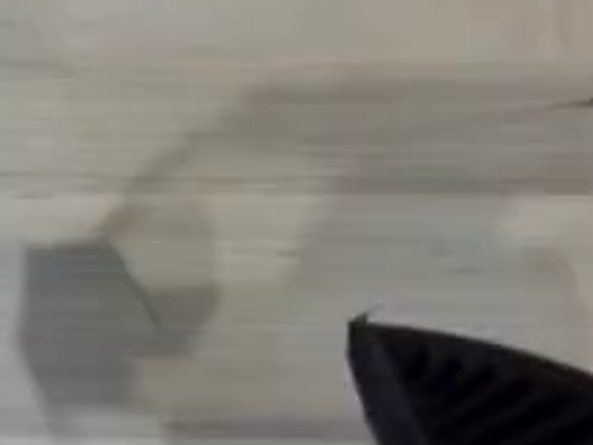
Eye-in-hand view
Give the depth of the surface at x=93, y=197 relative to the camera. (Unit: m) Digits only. 0.36
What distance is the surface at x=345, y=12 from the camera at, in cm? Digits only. 37
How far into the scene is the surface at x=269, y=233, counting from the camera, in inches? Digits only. 15
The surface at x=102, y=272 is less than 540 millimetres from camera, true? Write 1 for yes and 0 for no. 1
